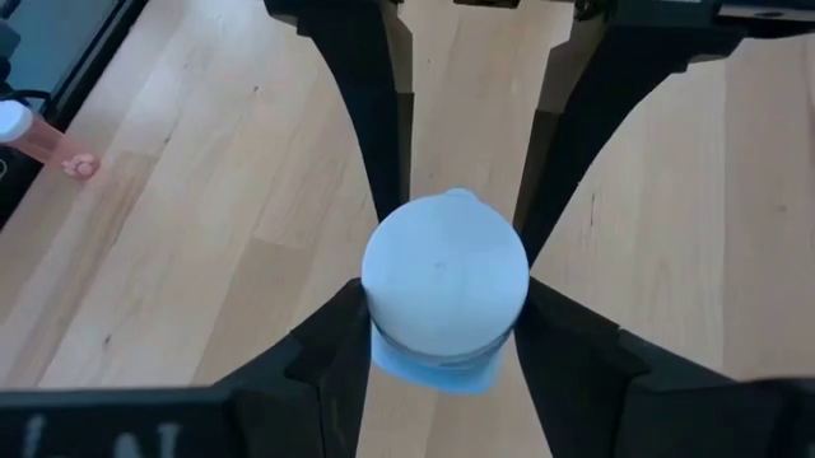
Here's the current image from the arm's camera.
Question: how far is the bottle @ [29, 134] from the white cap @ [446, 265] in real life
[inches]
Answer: Approx. 11.9 inches.

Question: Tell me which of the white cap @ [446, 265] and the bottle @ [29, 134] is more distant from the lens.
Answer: The bottle.

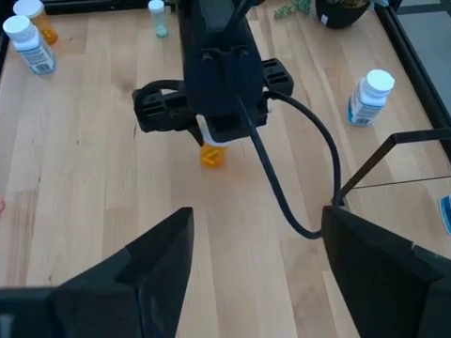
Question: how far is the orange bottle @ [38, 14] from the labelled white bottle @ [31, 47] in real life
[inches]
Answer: Approx. 2.7 inches.

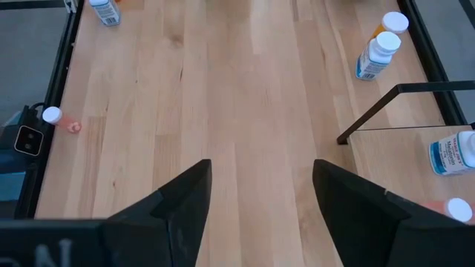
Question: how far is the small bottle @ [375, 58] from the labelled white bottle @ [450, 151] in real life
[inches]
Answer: Approx. 7.3 inches.

